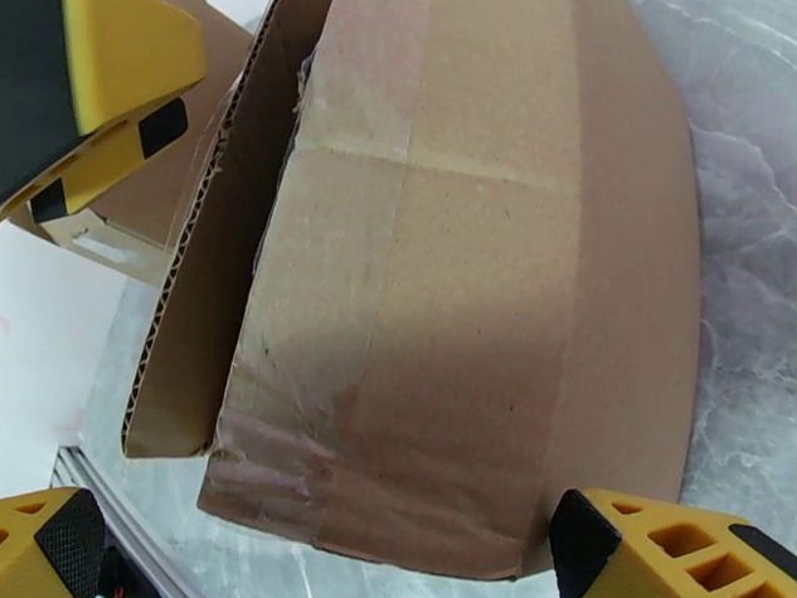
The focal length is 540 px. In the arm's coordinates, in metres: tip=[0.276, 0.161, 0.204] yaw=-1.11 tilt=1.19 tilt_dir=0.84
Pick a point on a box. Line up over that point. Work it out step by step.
Box: pixel (470, 344)
Going straight down, the gripper lands at: (377, 526)
Gap right in the image ~ 0.024 m
Gap up in the image ~ 0.034 m
Image right, in the arm's axes = (cos(yaw), sin(yaw)) = (cos(-1.11), sin(-1.11)) = (0.445, -0.896)
Image up, in the arm's axes = (-sin(yaw), cos(yaw)) = (0.896, 0.445)
Move = gap right * image right + gap up * image up = 0.024 * (0.445, -0.896) + 0.034 * (0.896, 0.445) = (0.041, -0.006) m
New position = tip + move = (0.276, 0.161) + (0.041, -0.006) = (0.317, 0.155) m
Distance to move = sqrt(0.041**2 + (-0.006)**2) = 0.041 m
Lined up before the move (within 0.02 m)? 0.041 >= 0.02, so no
